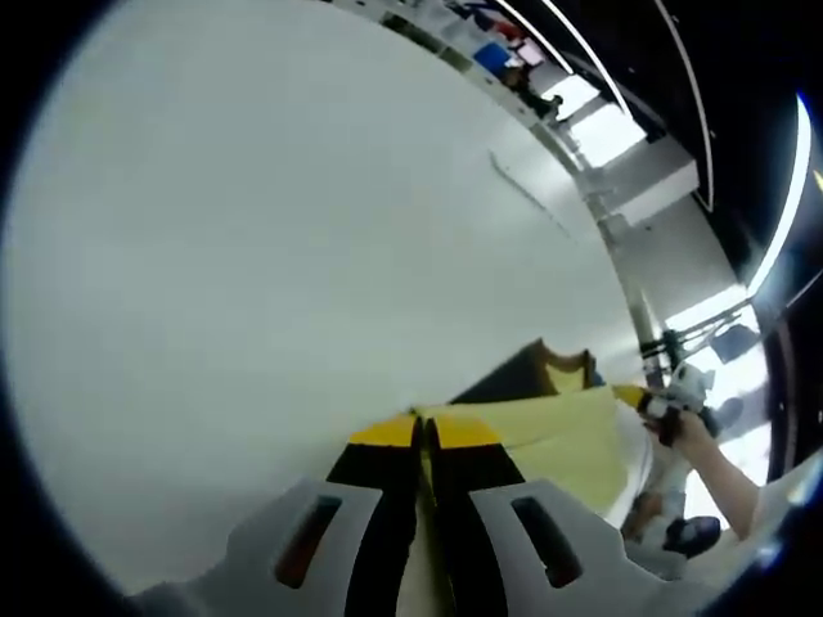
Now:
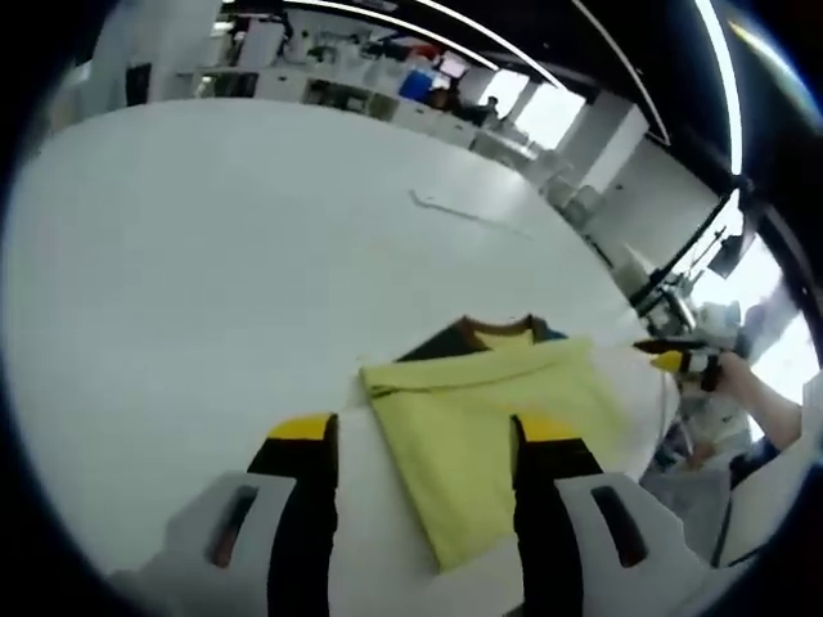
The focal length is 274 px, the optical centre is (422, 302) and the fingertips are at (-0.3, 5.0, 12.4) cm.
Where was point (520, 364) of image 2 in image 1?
[574, 413]
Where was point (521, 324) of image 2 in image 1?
[578, 360]
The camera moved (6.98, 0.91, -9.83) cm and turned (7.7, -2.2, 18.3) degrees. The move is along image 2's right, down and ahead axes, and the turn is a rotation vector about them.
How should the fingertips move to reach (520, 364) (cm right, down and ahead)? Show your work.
Same point in image 1: (574, 413)
Lens distortion: too large to triangulate
Depth by eye ≈ 29.6 cm
Right of the camera ≈ 11.3 cm
Down from the camera ≈ 7.2 cm
Offset = (right, down, depth) − fingertips = (11.3, 7.2, 29.6) − (-0.3, 5.0, 12.4) = (11.6, 2.2, 17.2) cm
Between the fingers? no
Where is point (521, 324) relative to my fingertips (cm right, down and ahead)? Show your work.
Same point in image 1: (578, 360)
Lens distortion: too large to triangulate
Depth by eye ≈ 35.5 cm
Right of the camera ≈ 13.5 cm
Down from the camera ≈ 3.1 cm
Offset = (right, down, depth) − fingertips = (13.5, 3.1, 35.5) − (-0.3, 5.0, 12.4) = (13.8, -1.9, 23.1) cm
Between the fingers? no
